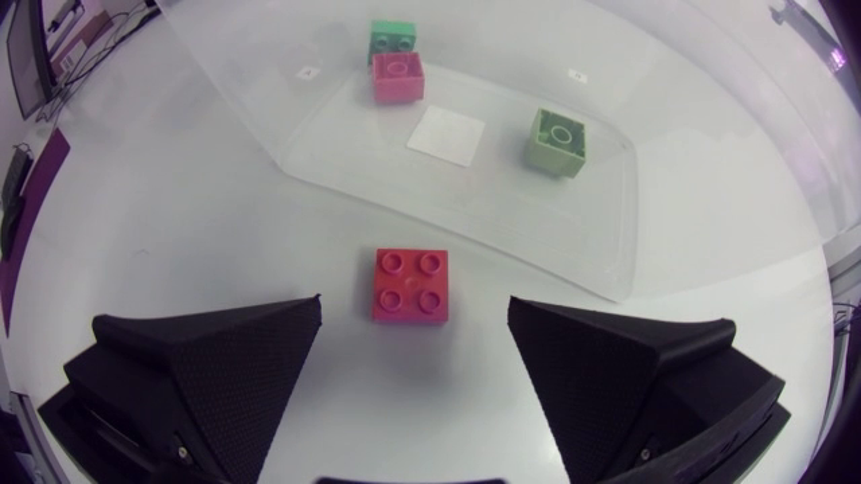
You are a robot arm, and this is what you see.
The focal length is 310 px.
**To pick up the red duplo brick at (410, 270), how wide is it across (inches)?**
1.2 in.

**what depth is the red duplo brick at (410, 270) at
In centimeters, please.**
13.1 cm.

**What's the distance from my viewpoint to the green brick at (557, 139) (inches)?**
6.3 in.

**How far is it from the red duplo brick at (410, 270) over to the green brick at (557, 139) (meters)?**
0.114 m.

